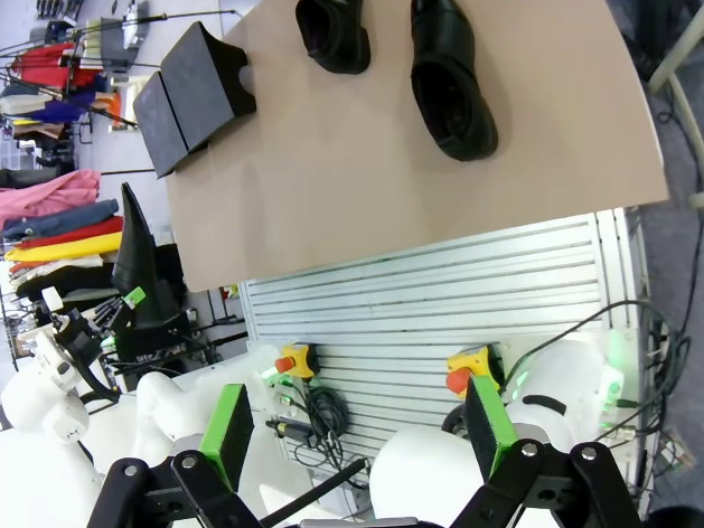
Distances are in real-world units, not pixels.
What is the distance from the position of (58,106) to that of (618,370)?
496.6cm

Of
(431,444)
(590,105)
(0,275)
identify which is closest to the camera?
(431,444)

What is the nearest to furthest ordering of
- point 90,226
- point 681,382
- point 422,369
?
point 422,369
point 681,382
point 90,226

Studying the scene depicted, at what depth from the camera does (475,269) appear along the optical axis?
2.274ft

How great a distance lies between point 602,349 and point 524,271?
18.4cm

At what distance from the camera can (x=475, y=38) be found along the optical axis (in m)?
0.48

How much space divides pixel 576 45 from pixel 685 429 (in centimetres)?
132.3

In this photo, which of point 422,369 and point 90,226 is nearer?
point 422,369

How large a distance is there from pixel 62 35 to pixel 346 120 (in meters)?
5.72

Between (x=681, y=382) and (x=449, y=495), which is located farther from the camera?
(x=681, y=382)

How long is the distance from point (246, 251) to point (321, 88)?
0.41 m

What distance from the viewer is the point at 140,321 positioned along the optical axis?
674mm

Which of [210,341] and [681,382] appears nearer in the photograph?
[681,382]

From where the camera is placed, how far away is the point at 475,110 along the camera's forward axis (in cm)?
42.6

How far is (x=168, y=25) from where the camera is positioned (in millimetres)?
2763

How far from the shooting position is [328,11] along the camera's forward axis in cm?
53.3

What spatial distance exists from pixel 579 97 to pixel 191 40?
2.482 ft

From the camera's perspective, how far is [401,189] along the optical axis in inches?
23.95

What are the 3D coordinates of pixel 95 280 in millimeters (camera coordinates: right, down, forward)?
(-1278, 75, 1754)

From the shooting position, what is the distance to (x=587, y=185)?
42.5 cm

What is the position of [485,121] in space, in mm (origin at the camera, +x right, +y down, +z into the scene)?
(155, -167, 438)

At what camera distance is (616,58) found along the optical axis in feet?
1.19

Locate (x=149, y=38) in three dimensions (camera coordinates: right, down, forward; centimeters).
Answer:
(-187.4, -210.6, 304.5)
